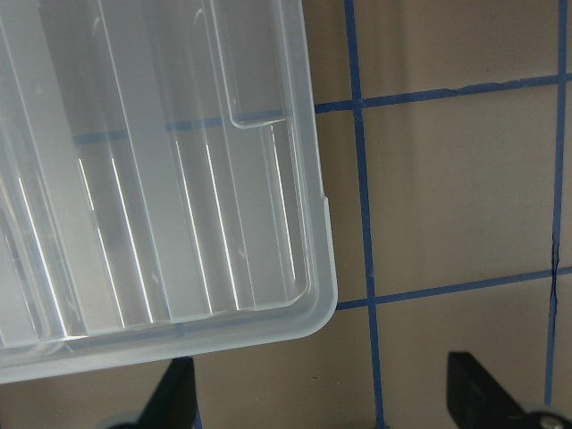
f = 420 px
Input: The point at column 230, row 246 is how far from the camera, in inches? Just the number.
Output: 19.0
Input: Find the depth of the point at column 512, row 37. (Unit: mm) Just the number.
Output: 452
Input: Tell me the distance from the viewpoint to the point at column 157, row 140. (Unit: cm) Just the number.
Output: 44.7
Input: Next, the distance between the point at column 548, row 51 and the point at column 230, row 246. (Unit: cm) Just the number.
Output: 41.8
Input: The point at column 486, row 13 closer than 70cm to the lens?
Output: Yes.
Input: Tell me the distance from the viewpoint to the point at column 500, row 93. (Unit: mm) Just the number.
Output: 466
